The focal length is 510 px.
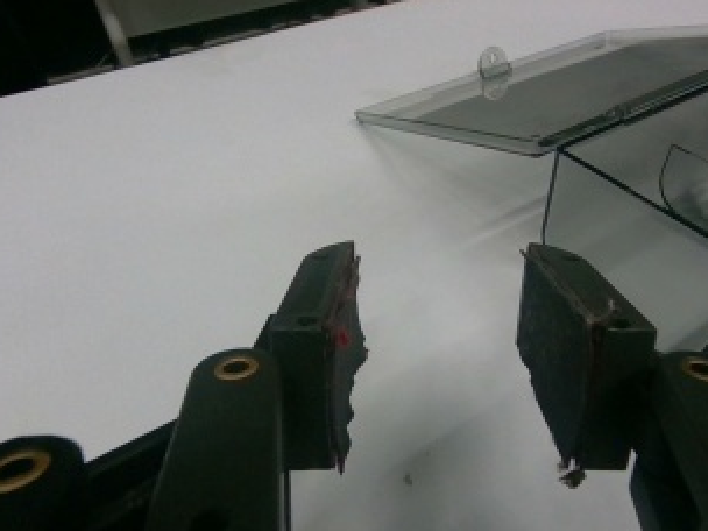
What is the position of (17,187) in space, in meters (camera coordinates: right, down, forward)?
(-0.147, -0.034, 0.234)

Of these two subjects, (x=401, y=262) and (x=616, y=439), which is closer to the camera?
(x=616, y=439)

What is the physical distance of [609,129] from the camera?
14.7cm

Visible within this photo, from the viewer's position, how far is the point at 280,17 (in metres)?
1.750

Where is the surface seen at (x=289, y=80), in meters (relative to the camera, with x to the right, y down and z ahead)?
(-0.036, -0.106, 0.294)

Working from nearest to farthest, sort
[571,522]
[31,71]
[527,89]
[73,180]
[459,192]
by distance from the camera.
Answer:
[571,522] < [459,192] < [73,180] < [527,89] < [31,71]

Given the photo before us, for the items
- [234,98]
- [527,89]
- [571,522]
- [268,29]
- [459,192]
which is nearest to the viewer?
[571,522]

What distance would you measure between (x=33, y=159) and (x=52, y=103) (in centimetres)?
6.1

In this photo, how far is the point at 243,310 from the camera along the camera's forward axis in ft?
0.553

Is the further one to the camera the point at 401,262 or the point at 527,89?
the point at 527,89

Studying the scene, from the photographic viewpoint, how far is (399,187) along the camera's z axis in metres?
0.210

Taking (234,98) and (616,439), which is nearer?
(616,439)

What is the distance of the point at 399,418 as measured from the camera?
0.443ft

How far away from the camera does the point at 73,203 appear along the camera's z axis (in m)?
0.222

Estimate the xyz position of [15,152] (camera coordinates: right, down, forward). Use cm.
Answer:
(-16.3, -5.5, 25.7)

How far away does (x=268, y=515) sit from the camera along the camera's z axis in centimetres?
4.9

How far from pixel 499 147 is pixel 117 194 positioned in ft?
0.525

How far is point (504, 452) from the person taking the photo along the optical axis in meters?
0.125

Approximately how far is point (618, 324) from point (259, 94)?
25.3 cm

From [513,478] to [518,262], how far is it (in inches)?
3.05

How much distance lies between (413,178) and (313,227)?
5.0 cm

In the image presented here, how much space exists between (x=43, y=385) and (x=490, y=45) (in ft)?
0.965

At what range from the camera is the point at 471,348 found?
0.149m
